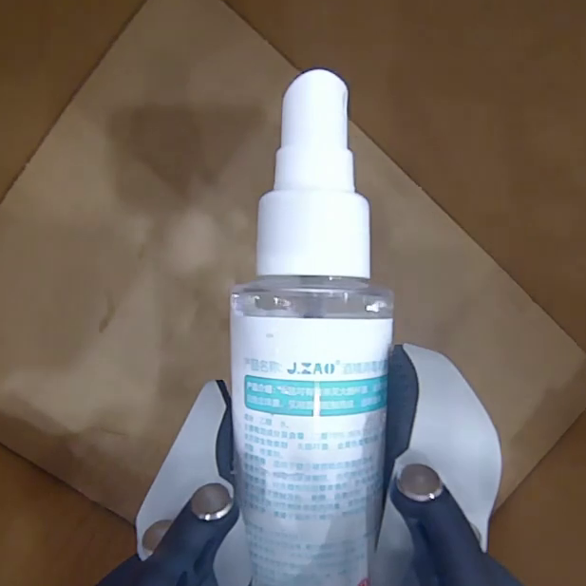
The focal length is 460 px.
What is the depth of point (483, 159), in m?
0.162
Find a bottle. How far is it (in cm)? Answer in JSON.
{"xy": [310, 327], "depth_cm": 9.5}
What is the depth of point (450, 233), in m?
0.224
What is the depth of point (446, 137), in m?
0.167
